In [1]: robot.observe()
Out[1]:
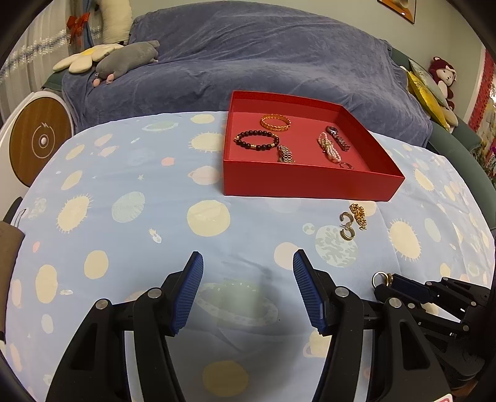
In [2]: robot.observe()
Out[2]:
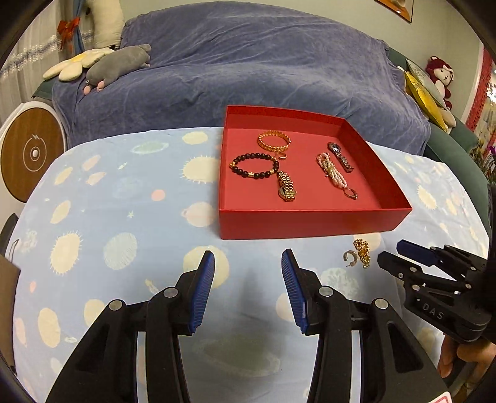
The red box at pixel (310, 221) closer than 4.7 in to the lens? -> No.
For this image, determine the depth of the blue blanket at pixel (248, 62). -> 32.2 in.
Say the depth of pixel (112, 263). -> 6.5 in.
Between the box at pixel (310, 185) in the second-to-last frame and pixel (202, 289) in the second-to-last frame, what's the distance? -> 6.0 in.
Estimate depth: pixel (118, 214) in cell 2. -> 8.0 in.
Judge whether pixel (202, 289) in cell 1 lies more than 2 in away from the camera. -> Yes.
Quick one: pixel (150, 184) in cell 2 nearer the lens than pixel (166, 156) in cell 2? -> Yes.
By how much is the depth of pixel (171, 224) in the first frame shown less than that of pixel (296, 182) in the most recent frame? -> 3.0 in.
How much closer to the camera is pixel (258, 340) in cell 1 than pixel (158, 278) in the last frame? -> 1.6 in.
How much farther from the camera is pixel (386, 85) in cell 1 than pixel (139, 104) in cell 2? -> 7.8 in.
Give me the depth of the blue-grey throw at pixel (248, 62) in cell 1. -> 30.6 in.
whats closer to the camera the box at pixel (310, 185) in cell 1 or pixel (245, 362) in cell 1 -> Pixel (245, 362) in cell 1.
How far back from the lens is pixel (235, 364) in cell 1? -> 4.3 in.
